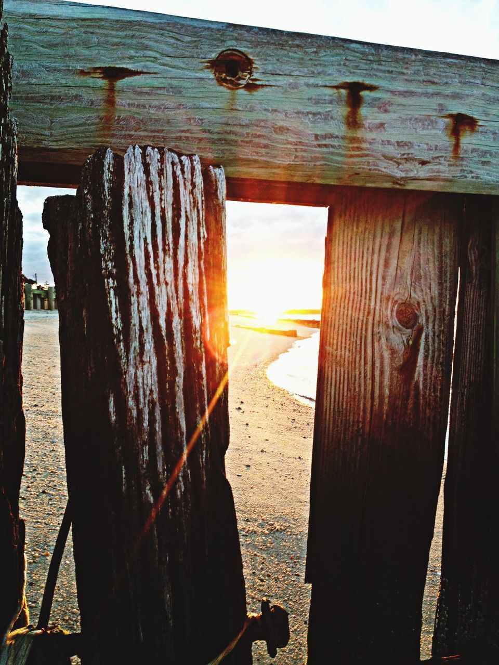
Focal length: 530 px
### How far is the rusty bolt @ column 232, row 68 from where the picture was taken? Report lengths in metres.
0.660 meters, roughly.

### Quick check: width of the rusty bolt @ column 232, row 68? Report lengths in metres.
Something like 0.050 meters.

